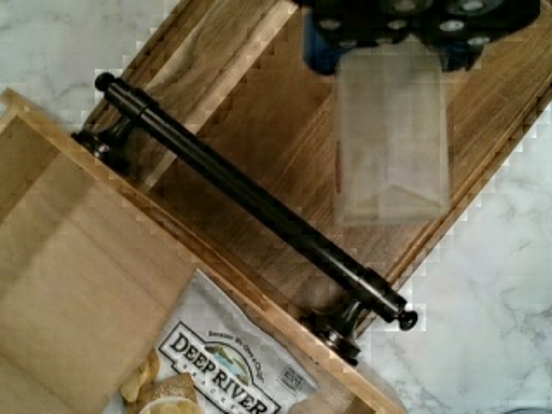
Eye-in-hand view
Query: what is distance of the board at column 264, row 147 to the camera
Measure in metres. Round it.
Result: The camera is 0.47 metres from the board at column 264, row 147.
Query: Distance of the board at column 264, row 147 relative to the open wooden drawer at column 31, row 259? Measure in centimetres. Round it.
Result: Straight line: 23 centimetres.
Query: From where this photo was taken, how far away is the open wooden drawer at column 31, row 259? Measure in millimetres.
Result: 474 millimetres or so.
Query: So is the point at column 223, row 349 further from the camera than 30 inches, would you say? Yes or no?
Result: no
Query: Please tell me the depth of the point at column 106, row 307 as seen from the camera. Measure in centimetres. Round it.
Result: Looks like 46 centimetres.
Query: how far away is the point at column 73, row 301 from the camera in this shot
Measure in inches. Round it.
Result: 18 inches.
